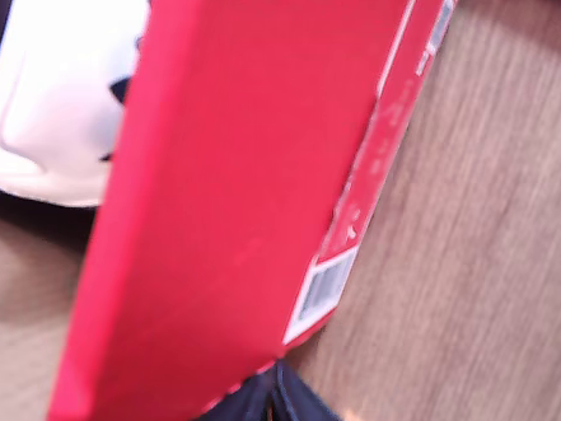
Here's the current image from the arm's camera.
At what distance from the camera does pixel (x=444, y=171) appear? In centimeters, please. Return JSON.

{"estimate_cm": 16.5}

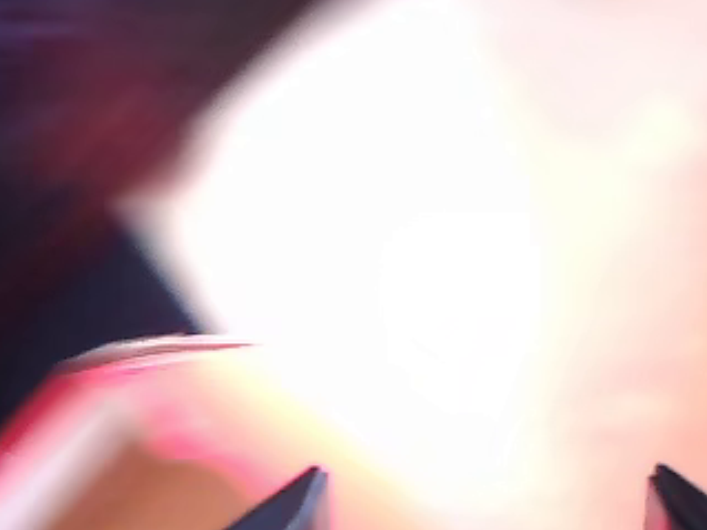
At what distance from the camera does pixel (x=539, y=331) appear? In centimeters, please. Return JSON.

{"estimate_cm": 38.1}

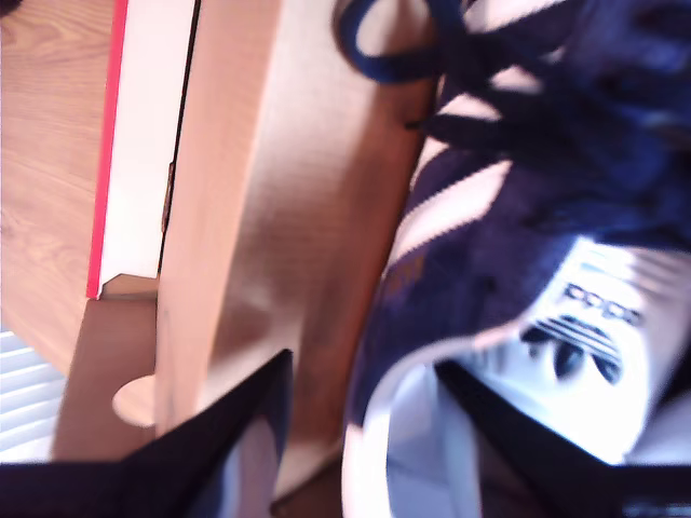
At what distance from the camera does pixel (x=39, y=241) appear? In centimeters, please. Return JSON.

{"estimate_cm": 43.9}

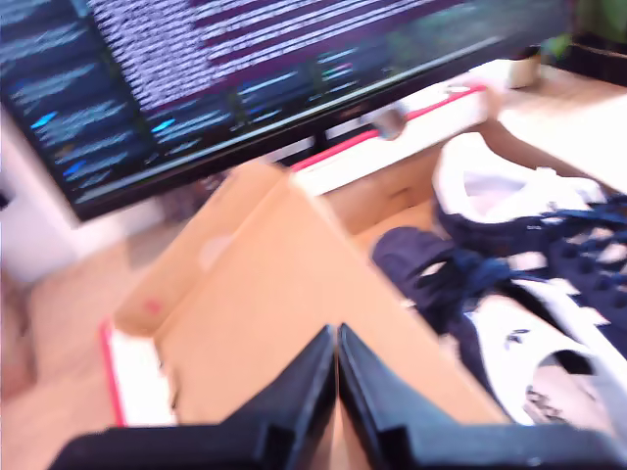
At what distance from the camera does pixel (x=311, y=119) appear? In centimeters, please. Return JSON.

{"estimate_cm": 44.1}

